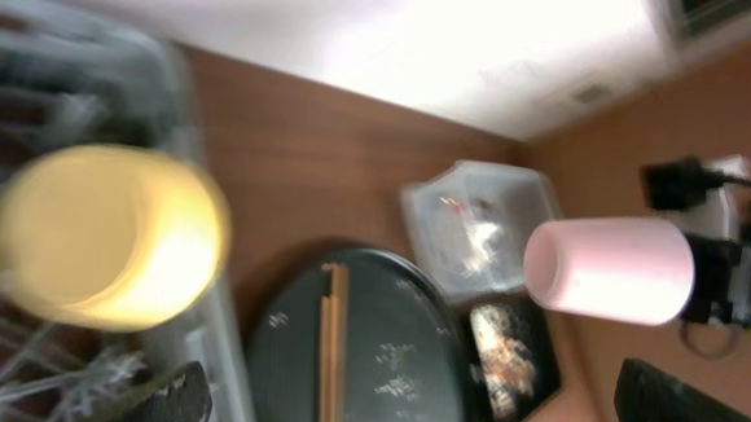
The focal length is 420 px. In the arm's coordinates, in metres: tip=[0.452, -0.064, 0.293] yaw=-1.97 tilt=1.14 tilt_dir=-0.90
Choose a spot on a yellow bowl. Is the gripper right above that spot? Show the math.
Yellow bowl: pixel (117, 231)
Where the gripper would land: (86, 418)
Error right in the image ≈ -0.036 m (as if seen from straight overhead; perspective puts the point's pixel right of the landing spot)
Error up in the image ≈ 0.089 m
Image right, in the arm's axes = (cos(yaw), sin(yaw)) = (cos(-1.97), sin(-1.97)) = (-0.389, -0.921)
Image up, in the arm's axes = (-sin(yaw), cos(yaw)) = (0.921, -0.389)
Move = error right × image right + error up × image up = -0.036 × (-0.389, -0.921) + 0.089 × (0.921, -0.389) = (0.096, -0.001) m
New position = tip + move = (0.452, -0.064) + (0.096, -0.001) = (0.548, -0.065) m
Length of the move = √(0.096² + (-0.001)²) = 0.096 m
Lined up (within 0.02 m)? 0.096 ≥ 0.02, so no
